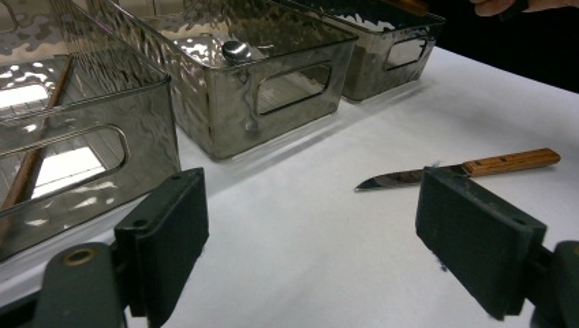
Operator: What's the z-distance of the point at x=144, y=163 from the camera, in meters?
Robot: 0.181 m
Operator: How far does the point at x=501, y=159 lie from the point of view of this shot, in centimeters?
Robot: 25.8 cm
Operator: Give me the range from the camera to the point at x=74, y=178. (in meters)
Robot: 0.201 m
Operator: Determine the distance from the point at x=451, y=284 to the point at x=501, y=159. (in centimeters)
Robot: 14.4 cm
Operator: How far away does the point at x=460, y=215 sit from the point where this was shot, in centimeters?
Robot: 8.0 cm
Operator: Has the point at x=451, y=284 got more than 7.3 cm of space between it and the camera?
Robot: yep
